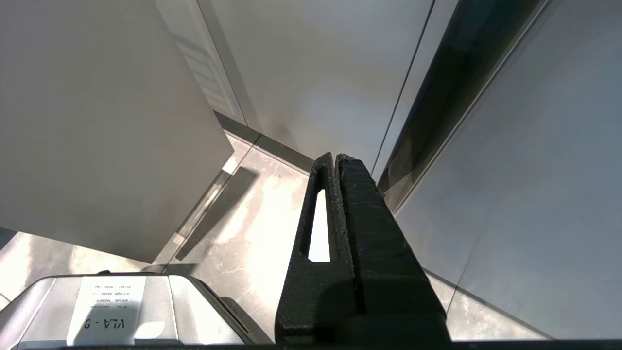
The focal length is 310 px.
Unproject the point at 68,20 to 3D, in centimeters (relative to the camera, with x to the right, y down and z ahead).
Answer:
(-23.4, -14.8, 29.7)

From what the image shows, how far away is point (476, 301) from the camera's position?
2.291 feet

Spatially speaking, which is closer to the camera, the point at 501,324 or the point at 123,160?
the point at 123,160

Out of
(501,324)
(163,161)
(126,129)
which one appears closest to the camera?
(126,129)

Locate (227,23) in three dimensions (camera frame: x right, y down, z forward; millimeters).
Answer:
(-125, -222, 454)

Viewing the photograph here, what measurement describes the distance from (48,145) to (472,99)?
1.393 feet

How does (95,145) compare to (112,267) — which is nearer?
(95,145)

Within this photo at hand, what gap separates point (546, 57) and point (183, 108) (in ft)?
1.573

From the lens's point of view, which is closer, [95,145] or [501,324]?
[95,145]

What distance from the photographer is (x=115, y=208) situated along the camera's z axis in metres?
0.473

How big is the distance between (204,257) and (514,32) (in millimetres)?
718

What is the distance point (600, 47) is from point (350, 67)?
0.820 ft

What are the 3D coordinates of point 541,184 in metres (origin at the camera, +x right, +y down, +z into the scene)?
(0.215, 0.008, 0.294)

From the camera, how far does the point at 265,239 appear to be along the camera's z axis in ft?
2.428

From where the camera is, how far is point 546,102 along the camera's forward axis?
8.77 inches

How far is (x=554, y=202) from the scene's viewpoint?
0.305m

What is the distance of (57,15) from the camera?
0.287m

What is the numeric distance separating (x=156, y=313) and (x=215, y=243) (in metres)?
0.294

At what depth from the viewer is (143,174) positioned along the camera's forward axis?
494 mm

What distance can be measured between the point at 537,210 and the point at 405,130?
0.666ft

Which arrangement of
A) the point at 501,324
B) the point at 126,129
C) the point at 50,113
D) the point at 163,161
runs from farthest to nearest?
the point at 501,324 > the point at 163,161 > the point at 126,129 > the point at 50,113

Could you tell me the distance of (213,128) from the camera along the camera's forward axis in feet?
2.050

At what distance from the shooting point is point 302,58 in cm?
42.7
